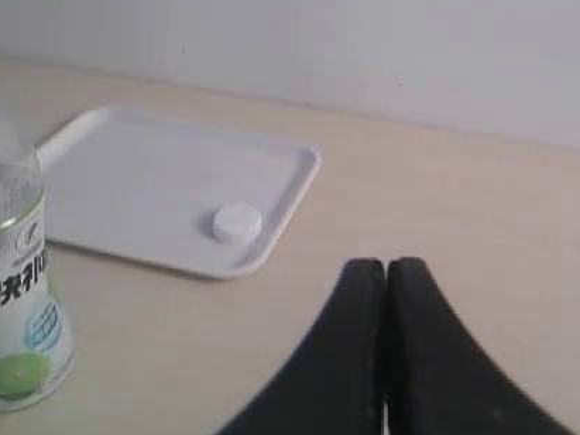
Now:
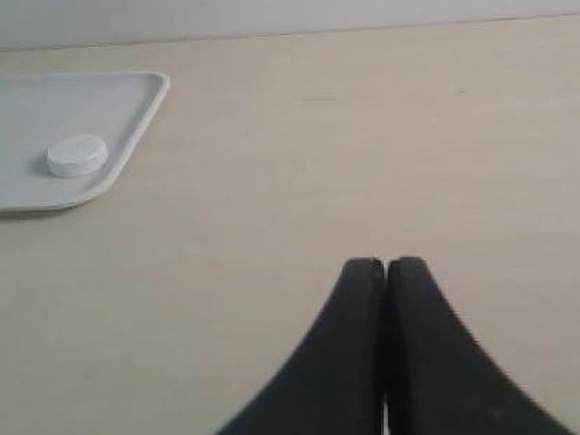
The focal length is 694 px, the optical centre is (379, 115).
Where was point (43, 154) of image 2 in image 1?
[210, 216]
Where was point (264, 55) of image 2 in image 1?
[406, 149]
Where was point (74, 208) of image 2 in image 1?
[229, 280]
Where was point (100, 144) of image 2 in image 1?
[258, 218]
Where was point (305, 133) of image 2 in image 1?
[431, 248]
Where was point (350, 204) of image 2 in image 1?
hidden
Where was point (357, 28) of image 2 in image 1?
[495, 138]
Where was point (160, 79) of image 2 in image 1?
[313, 156]
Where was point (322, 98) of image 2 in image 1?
[452, 212]
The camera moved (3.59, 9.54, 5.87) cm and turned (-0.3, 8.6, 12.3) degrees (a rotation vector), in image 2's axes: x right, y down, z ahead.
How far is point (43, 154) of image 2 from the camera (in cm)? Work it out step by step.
In image 1: (210, 216)
Lens distortion: small
With the camera's turn undone = (210, 216) rotated by (0.3, -8.6, -12.3) degrees = (122, 264)
Parallax in y = 264 - 154 = 110 px
Pixels from centre = 264 - 115 = 149 px
Depth = (focal length * move down - pixels from centre * move ahead) / parallax = (694 * 9.54 - 149 * 5.87) / 110 = (6620.76 - 874.63) / 110 = 5746.13 / 110 = 52.2 cm
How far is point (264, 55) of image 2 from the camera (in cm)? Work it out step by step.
In image 1: (406, 149)
Lens distortion: small
With the camera's turn undone = (406, 149) rotated by (0.3, -8.6, -12.3) degrees = (309, 150)
Parallax in y = 150 - 55 = 95 px
Pixels from centre = 150 - 115 = 35 px
Depth = (focal length * move down - pixels from centre * move ahead) / parallax = (694 * 9.54 - 35 * 5.87) / 95 = (6620.76 - 205.45) / 95 = 6415.31 / 95 = 67.5 cm
